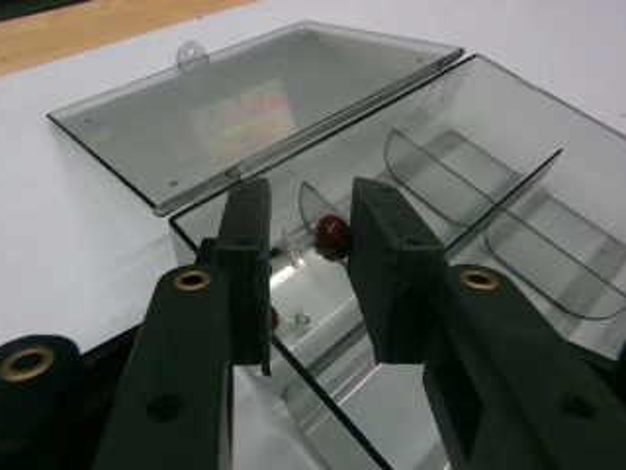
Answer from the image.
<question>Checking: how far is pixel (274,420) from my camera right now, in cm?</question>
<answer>roughly 14.5 cm</answer>
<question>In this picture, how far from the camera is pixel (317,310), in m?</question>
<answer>roughly 0.171 m</answer>
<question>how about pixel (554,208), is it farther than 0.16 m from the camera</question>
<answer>yes</answer>
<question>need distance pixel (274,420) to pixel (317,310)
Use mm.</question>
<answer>roughly 45 mm</answer>
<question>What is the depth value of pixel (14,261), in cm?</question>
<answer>roughly 16.7 cm</answer>
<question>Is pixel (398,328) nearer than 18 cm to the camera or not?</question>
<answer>yes</answer>
